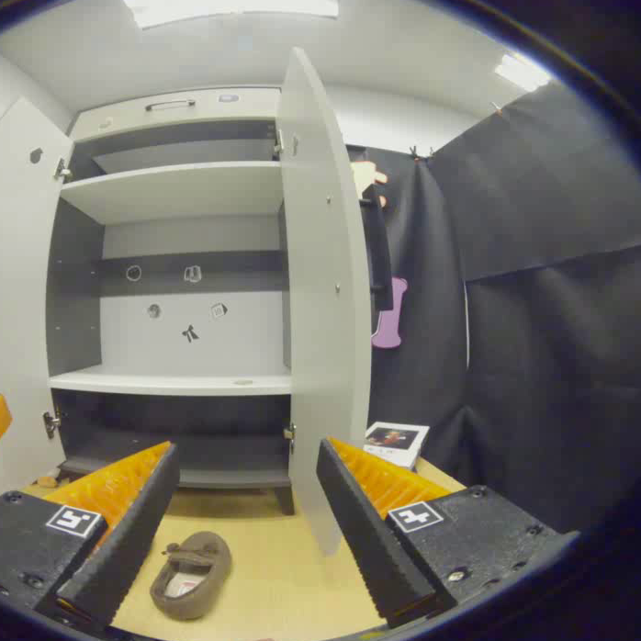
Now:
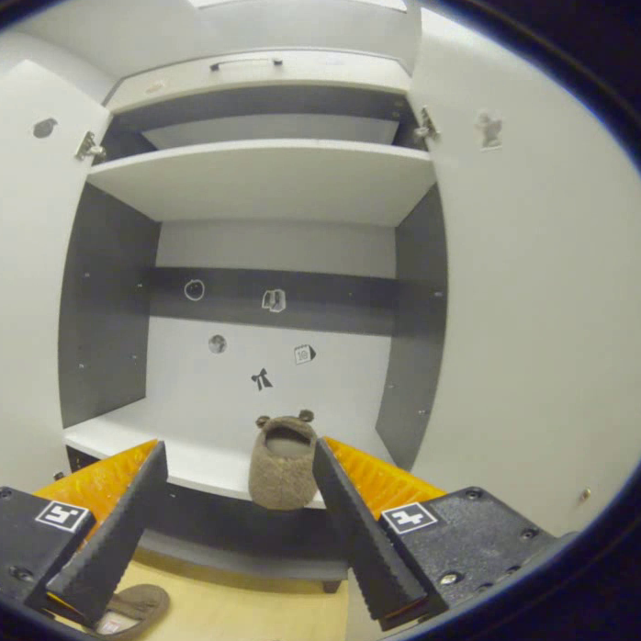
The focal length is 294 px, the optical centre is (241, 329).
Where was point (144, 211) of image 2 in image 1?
[94, 217]
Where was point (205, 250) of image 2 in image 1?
[139, 243]
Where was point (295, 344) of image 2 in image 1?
[211, 304]
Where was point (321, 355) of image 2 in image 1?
[231, 310]
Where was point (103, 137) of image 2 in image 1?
[69, 161]
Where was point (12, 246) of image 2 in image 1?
[20, 238]
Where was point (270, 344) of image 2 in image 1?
[193, 307]
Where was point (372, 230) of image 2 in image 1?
[259, 217]
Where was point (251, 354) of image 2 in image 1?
[179, 316]
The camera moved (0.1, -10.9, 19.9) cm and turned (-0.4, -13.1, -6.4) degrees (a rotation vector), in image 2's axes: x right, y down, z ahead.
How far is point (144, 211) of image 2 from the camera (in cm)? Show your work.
Match in image 1: (94, 217)
Lens distortion: too large to triangulate
Depth by eye ≈ 51.3 cm
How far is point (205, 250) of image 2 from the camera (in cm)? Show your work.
Match in image 1: (139, 243)
Lens distortion: too large to triangulate
Depth by eye ≈ 58.2 cm
